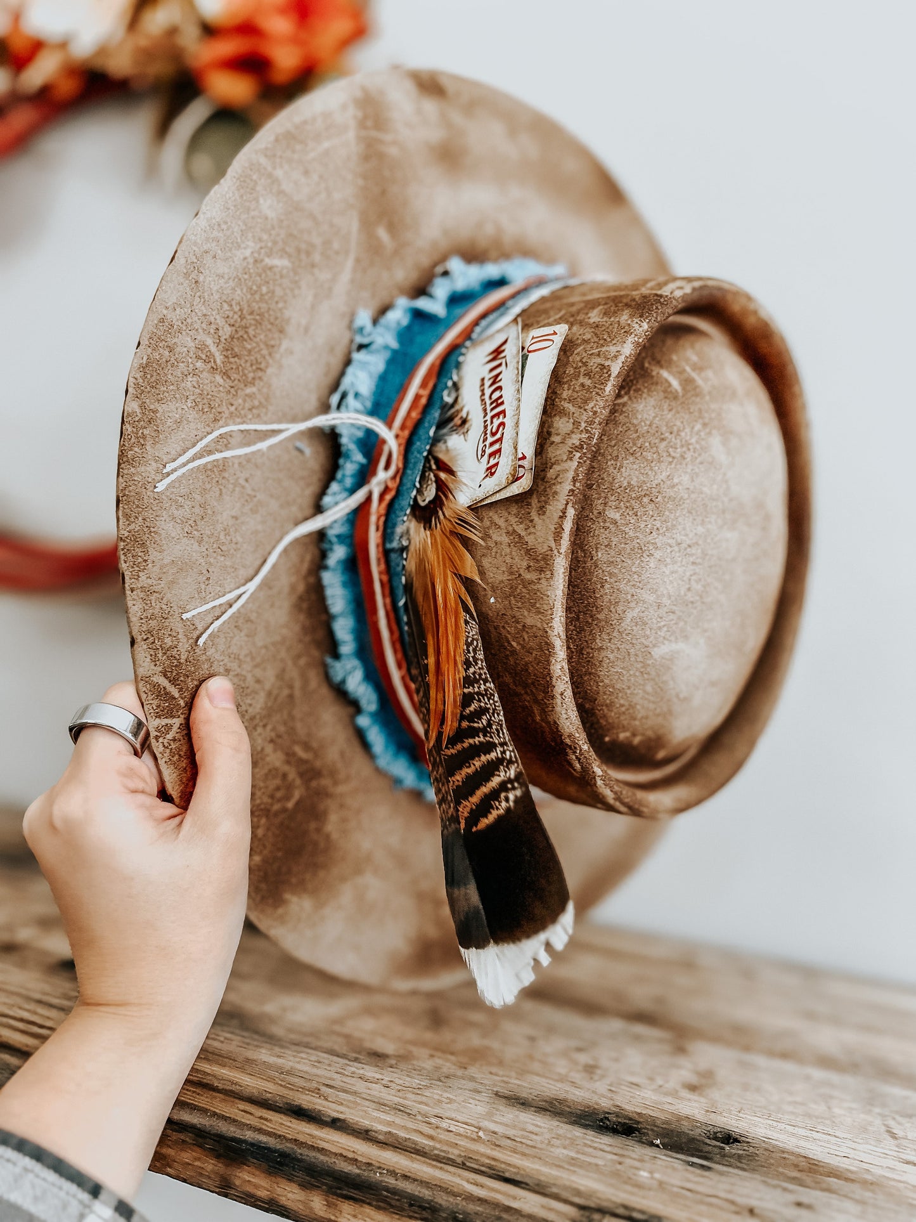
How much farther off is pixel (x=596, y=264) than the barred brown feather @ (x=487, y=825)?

13.8 cm

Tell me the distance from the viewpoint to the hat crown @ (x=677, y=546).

33.4 cm

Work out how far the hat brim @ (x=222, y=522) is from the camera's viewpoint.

35.1 cm

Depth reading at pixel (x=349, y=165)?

37.3 cm

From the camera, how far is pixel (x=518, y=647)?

33.3 cm

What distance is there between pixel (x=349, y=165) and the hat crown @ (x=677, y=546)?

18.4 cm

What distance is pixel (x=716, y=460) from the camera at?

34.3 cm

